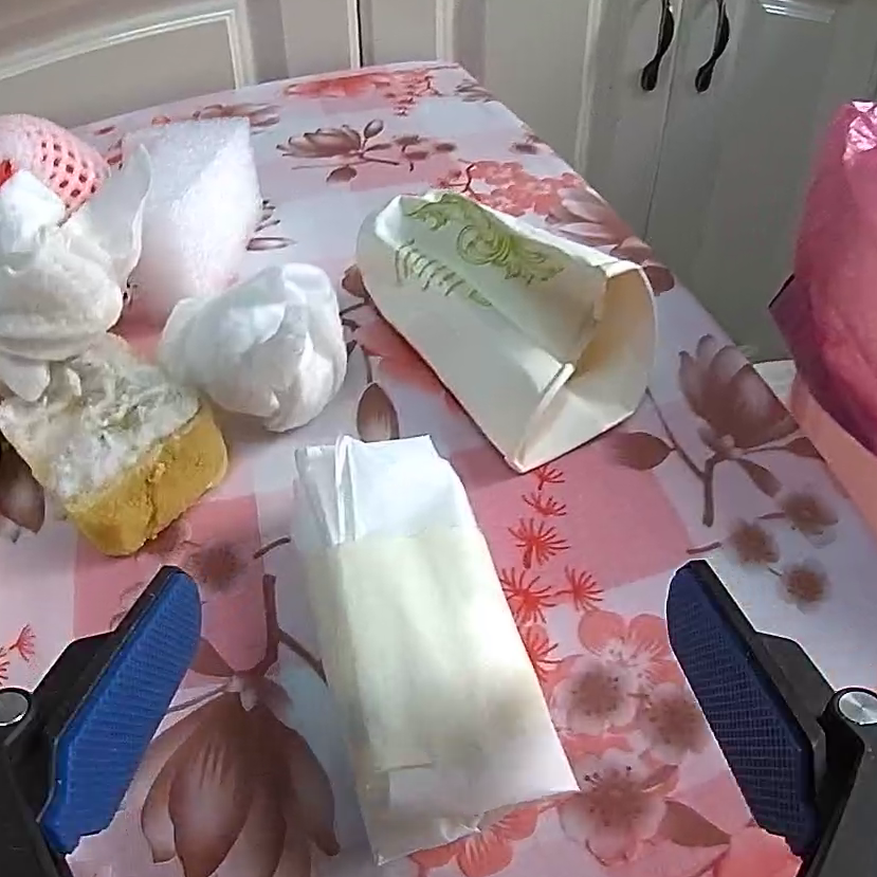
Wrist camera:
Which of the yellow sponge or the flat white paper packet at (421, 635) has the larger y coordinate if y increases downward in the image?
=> The flat white paper packet
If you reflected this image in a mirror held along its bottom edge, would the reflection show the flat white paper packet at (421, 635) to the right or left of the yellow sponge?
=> Right
